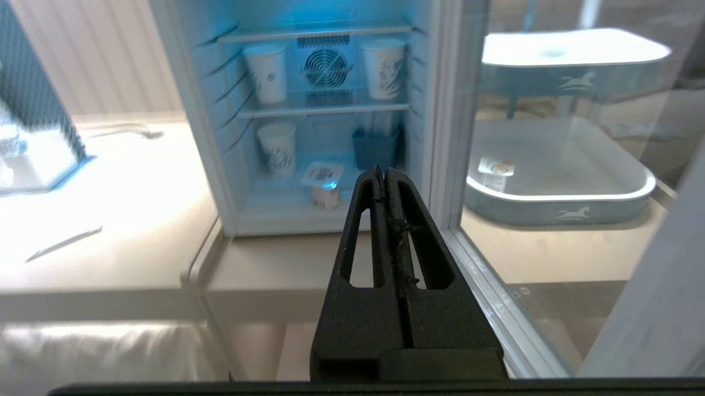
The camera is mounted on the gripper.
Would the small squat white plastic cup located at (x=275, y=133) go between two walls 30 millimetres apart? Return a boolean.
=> false
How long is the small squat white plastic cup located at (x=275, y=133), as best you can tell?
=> about 10.6 centimetres
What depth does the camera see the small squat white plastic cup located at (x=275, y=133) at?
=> about 66.7 centimetres
